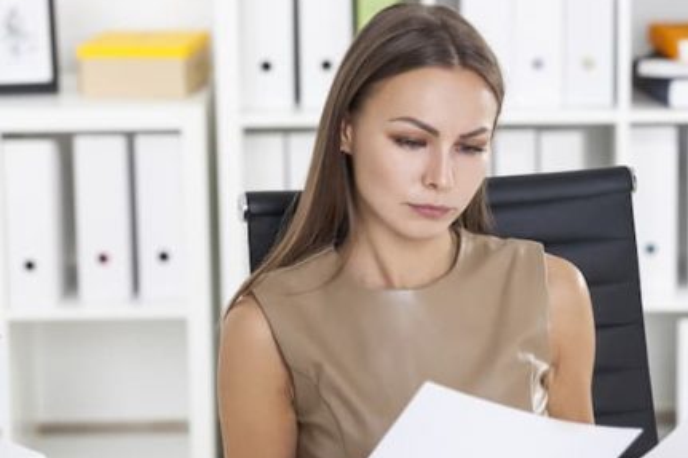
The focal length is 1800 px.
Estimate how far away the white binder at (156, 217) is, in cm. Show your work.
Endpoints: (157, 133), (162, 300)
Physical size ≈ 33.8 cm
Apparent size = √((162 - 157)² + (300 - 133)²) = 167 px
Distance from the camera = focal length × physical size / apparent size = 1800 × 33.8 / 167 = 364.3 cm
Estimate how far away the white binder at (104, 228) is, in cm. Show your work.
Endpoints: (100, 134), (107, 303)
Physical size ≈ 34.1 cm
Apparent size = √((107 - 100)² + (303 - 134)²) = 169 px
Distance from the camera = focal length × physical size / apparent size = 1800 × 34.1 / 169 = 363.2 cm
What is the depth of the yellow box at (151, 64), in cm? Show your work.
Endpoints: (77, 60), (210, 60)
Physical size ≈ 26.7 cm
Apparent size = 210 - 77 = 133 px
Distance from the camera = focal length × physical size / apparent size = 1800 × 26.7 / 133 = 361.4 cm
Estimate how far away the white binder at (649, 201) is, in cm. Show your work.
Endpoints: (650, 125), (650, 297)
Physical size ≈ 34.7 cm
Apparent size = 297 - 125 = 172 px
Distance from the camera = focal length × physical size / apparent size = 1800 × 34.7 / 172 = 363.1 cm
